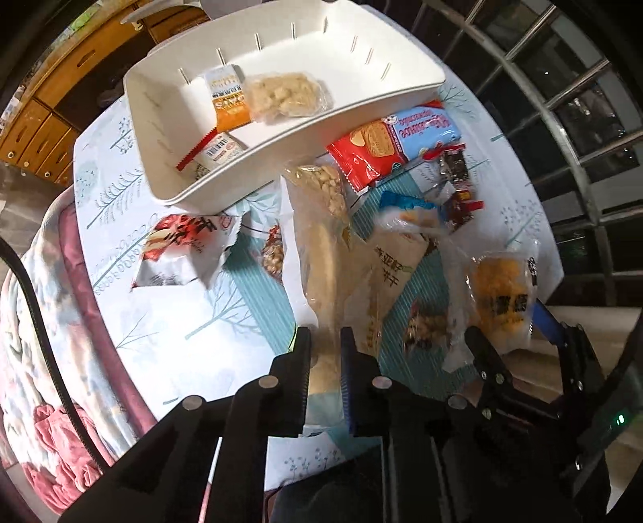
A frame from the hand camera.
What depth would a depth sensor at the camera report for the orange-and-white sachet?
Approx. 23.2cm
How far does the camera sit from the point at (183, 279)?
Approx. 20.2cm
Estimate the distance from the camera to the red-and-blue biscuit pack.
Approx. 22.0cm
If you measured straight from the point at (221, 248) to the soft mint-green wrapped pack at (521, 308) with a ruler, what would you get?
Not in view
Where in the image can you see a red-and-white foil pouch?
(181, 250)
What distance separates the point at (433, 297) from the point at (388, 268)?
Approx. 7.1cm
